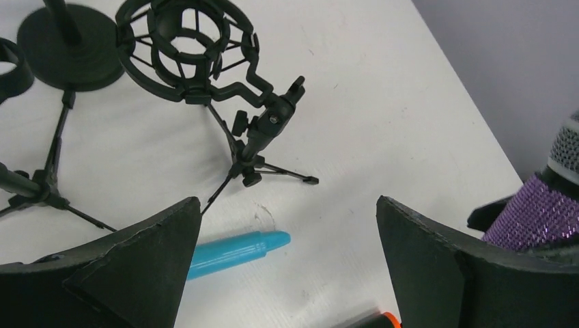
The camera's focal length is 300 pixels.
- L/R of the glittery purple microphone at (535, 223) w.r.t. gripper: right
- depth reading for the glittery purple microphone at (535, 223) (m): 0.17
